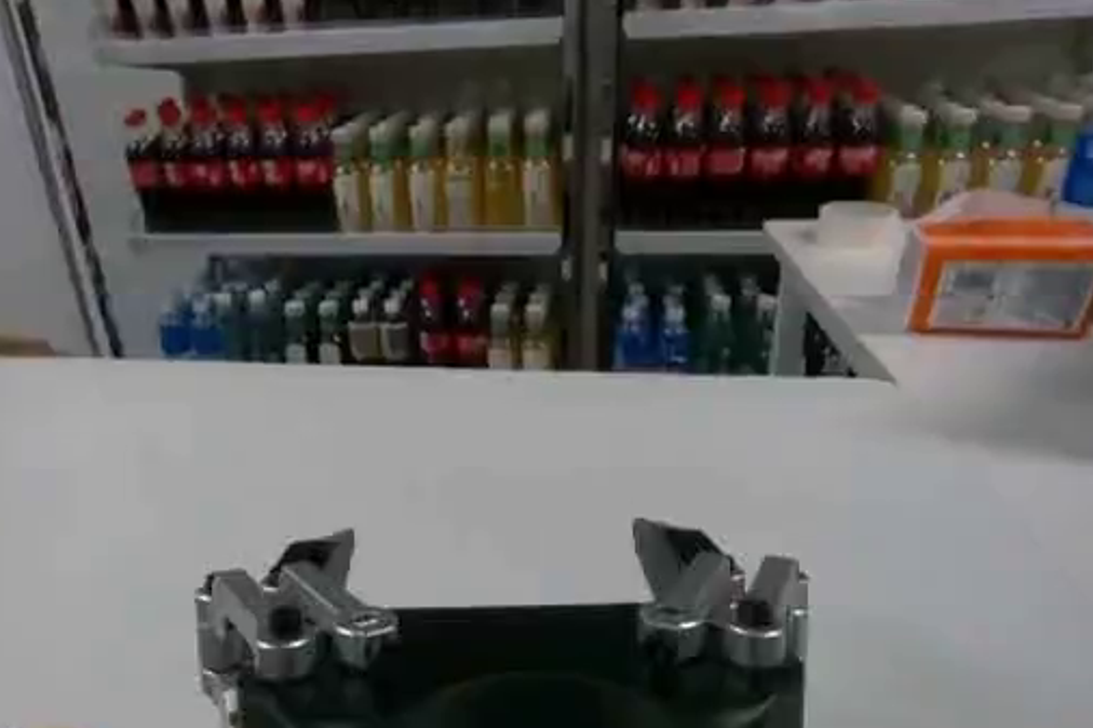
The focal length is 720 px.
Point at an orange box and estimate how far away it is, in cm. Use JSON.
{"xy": [1001, 277], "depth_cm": 63.5}
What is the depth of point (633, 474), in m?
0.480
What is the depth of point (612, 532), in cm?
42.5
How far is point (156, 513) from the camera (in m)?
0.460
